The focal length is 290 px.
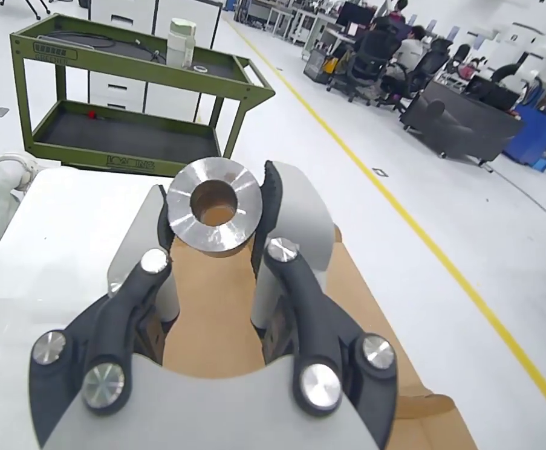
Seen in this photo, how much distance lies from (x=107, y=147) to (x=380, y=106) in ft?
14.238

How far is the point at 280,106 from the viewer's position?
2.982 m

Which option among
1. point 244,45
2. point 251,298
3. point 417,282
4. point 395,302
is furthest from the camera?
point 244,45

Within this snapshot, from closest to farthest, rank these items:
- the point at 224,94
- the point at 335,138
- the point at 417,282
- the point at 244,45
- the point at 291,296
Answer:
the point at 291,296, the point at 224,94, the point at 417,282, the point at 335,138, the point at 244,45

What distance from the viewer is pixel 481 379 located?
1373 millimetres

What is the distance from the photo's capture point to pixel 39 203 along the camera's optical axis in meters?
0.488

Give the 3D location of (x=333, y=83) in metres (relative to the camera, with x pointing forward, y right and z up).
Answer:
(4.081, 0.858, 2.008)

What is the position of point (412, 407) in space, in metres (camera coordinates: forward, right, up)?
(0.441, 0.186, -0.246)

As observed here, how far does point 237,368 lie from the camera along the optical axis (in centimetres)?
42.5

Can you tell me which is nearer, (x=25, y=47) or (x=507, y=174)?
(x=25, y=47)

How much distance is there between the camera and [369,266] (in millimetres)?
1622

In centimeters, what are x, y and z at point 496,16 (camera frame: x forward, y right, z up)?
(536.2, 426.3, 389.9)

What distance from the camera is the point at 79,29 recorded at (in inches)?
32.77

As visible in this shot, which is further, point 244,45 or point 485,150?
point 244,45

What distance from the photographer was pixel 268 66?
3.976 meters

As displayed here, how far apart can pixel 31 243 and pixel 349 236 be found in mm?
1552

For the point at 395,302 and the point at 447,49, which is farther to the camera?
the point at 447,49

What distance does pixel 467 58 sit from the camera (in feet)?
11.609

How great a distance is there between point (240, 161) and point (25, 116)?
134.7 cm

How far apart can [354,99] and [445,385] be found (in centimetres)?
381.3

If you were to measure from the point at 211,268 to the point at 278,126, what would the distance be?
225.6cm

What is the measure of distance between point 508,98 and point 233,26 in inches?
173.96

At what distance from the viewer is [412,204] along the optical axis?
2.333m
